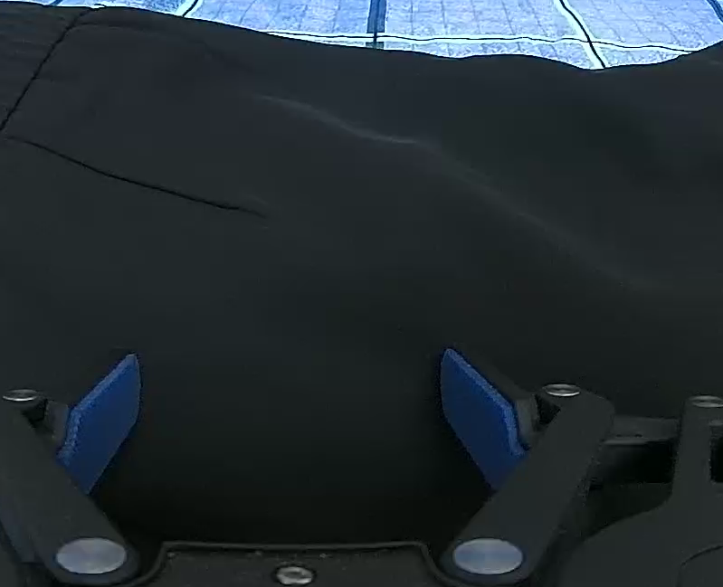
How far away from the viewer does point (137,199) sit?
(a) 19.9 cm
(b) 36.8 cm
a
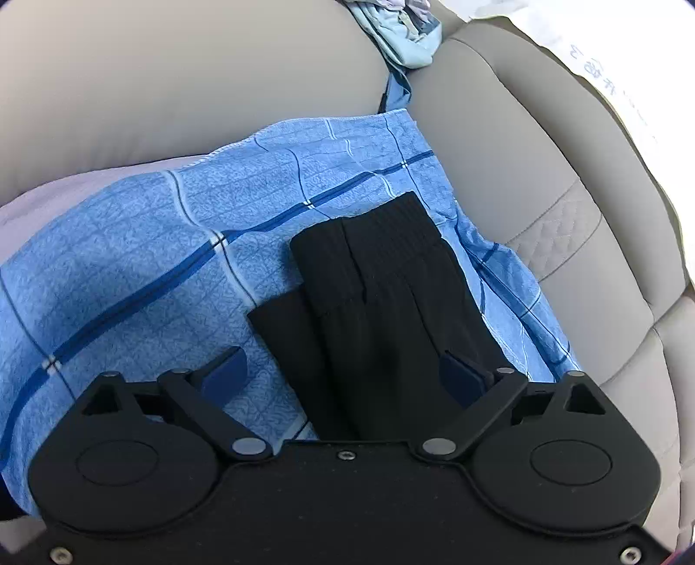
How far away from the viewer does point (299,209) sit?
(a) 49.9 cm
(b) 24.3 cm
b
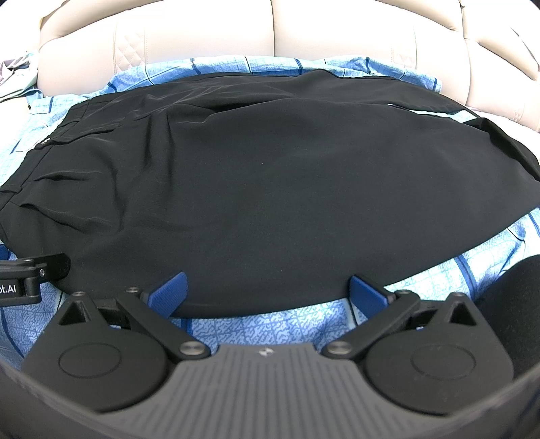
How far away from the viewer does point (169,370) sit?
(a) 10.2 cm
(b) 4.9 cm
b
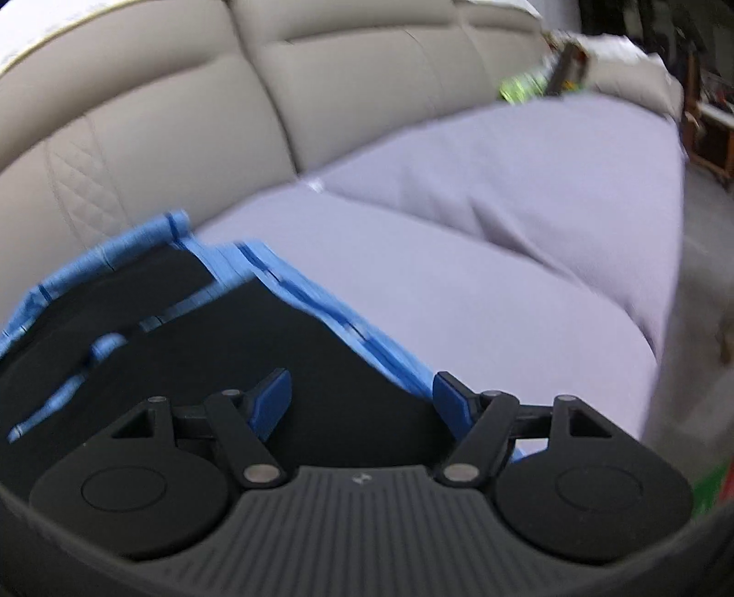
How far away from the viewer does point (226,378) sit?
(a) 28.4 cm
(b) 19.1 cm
b
